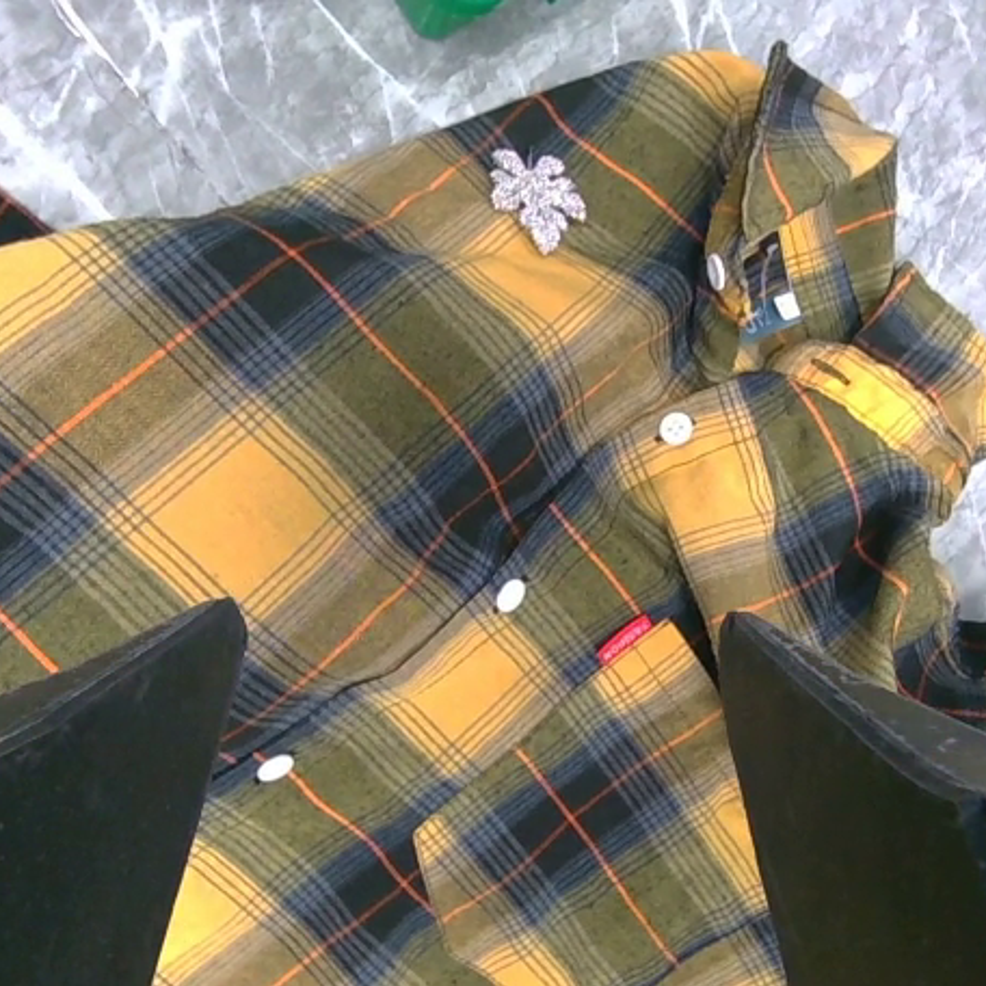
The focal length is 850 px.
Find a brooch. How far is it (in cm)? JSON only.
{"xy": [537, 200], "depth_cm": 31.4}
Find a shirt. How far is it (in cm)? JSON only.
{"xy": [362, 498], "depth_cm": 26.2}
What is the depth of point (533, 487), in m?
0.31
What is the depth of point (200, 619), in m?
0.13
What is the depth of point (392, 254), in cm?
27.5
